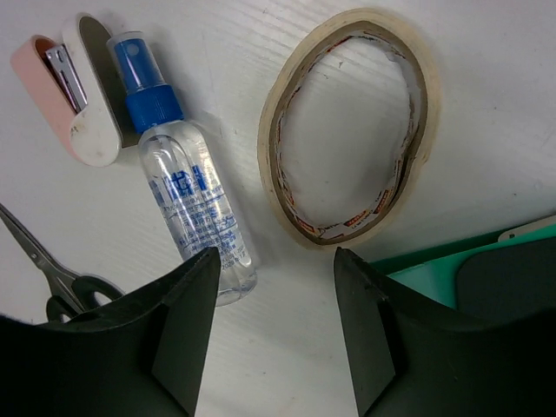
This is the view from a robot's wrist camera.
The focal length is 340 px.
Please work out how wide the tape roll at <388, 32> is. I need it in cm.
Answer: 7.4 cm or so.
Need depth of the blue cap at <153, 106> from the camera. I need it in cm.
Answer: 15.1 cm or so.
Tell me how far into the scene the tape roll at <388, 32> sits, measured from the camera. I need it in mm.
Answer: About 135 mm.
